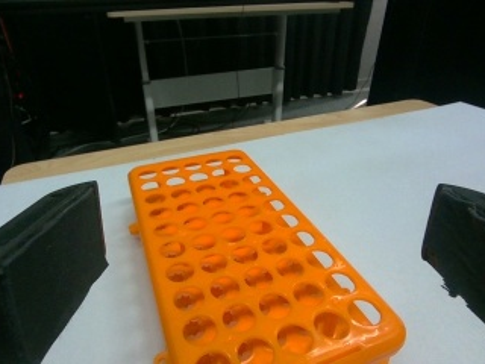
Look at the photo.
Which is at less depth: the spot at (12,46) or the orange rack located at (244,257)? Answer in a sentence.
The orange rack located at (244,257) is nearer.
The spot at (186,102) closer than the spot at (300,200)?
No
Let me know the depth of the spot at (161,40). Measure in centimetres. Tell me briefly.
Roughly 181.0 cm.
